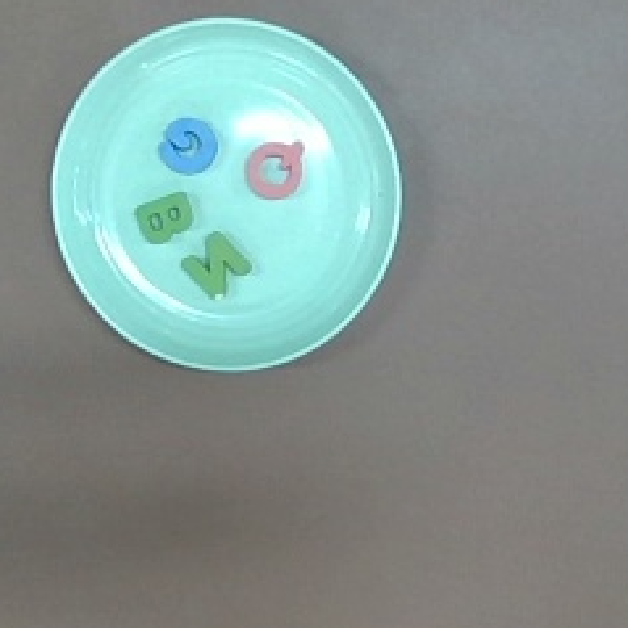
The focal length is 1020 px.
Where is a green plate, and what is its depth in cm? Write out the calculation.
Position in the image: (227, 161)
Endpoints: (102, 70), (351, 319)
Span in the image = sqrt((351 - 102)^2 + (319 - 70)^2) = 352 px
Actual span ≈ 19.8 cm
Distance from the camera = focal length * actual span / span in the image = 1020 * 19.8 / 352 = 57.4 cm
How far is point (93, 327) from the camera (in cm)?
61.7
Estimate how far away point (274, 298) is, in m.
0.611
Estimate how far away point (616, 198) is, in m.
0.604
